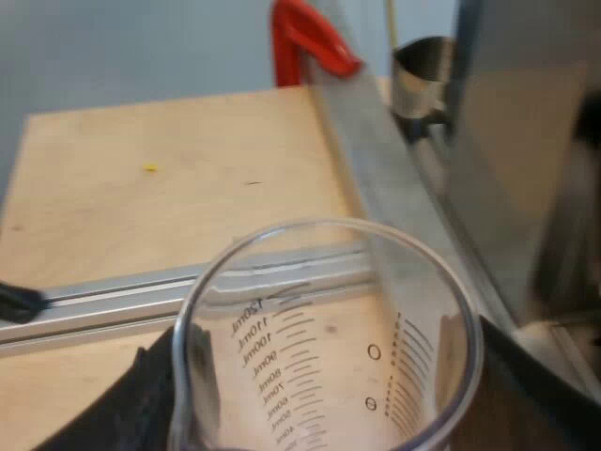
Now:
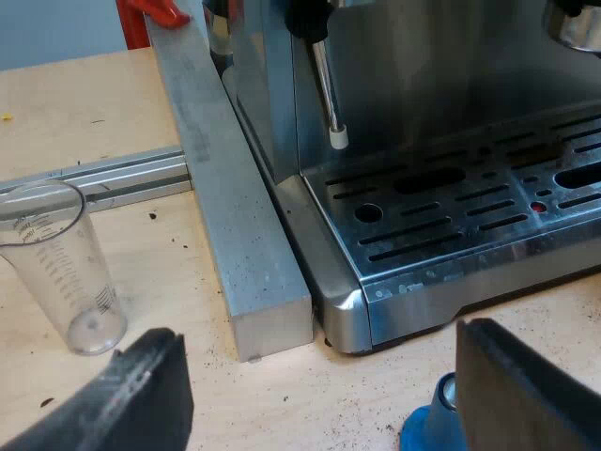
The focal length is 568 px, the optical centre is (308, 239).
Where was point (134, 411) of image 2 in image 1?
on the gripper
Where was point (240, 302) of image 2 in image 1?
out of view
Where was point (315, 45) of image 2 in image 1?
out of view
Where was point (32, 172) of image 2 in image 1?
[184, 248]
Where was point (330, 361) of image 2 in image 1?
out of view
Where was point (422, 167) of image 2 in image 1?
out of view
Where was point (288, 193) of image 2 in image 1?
[531, 345]
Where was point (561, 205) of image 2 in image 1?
out of view
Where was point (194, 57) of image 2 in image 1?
[375, 120]
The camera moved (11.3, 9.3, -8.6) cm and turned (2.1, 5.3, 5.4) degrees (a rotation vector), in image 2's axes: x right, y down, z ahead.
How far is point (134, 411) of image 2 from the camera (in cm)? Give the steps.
Same point in image 1: it moves with the camera, so can't triangulate
Depth ≈ 8.7 cm
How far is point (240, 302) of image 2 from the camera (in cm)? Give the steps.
Same point in image 1: out of view, so can't triangulate
Depth ≈ 34.3 cm
